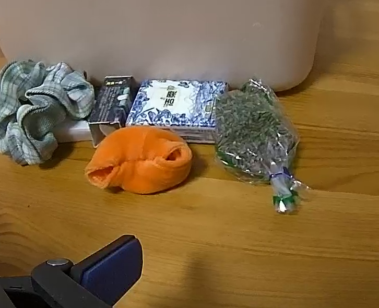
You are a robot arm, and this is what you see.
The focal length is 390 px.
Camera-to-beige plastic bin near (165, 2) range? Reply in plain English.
About 9.2 inches from the camera.

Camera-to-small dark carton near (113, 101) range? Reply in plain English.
About 10.7 inches from the camera.

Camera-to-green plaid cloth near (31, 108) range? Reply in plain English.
About 9.6 inches from the camera.

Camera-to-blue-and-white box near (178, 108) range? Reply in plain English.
About 10.2 inches from the camera.

